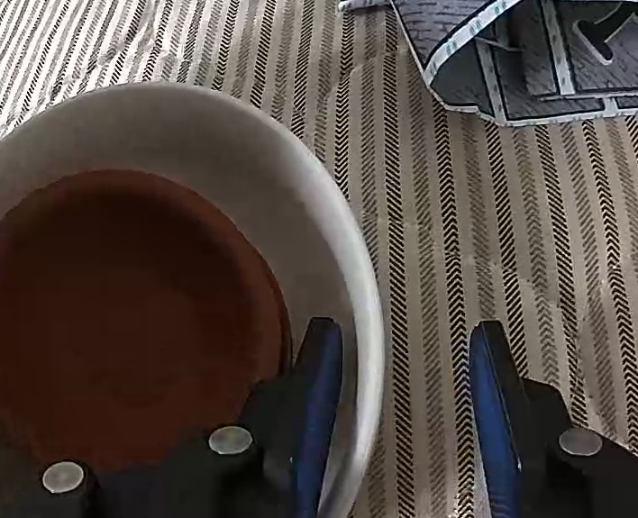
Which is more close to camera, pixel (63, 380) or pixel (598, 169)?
The nearer one is pixel (63, 380).

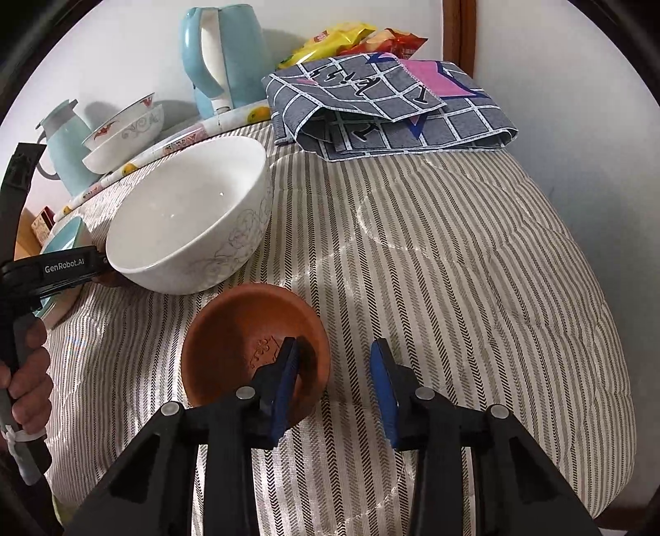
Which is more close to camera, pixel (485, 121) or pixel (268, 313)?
The nearer one is pixel (268, 313).

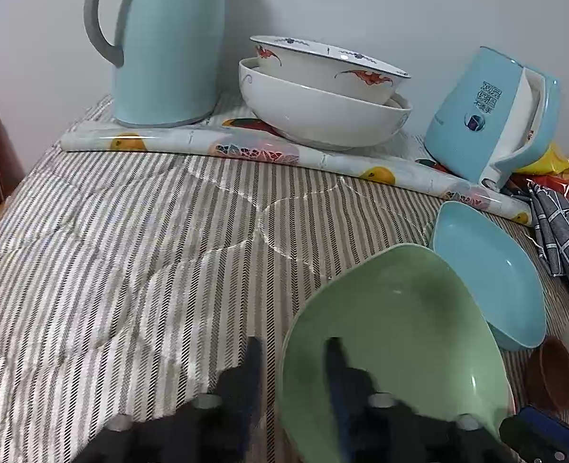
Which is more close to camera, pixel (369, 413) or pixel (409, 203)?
The nearer one is pixel (369, 413).

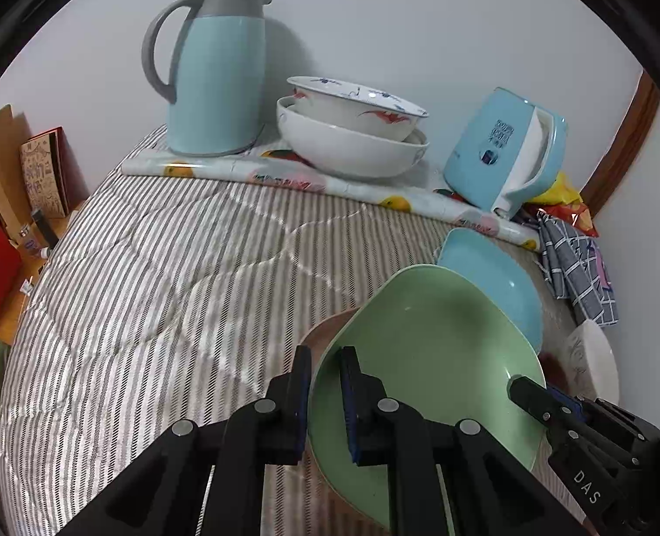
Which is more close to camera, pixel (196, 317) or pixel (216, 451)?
The nearer one is pixel (216, 451).

